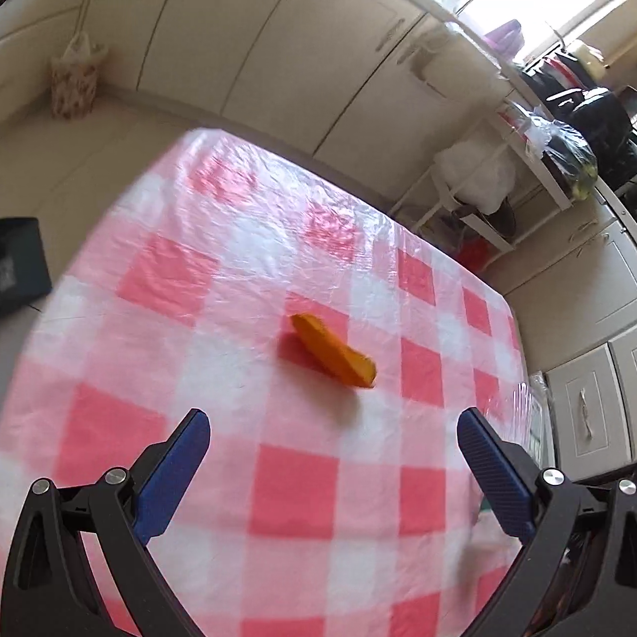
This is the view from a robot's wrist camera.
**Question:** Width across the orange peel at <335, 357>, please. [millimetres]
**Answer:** 22

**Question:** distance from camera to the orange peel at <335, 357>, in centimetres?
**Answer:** 20.0

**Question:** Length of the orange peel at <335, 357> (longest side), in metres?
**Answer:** 0.072

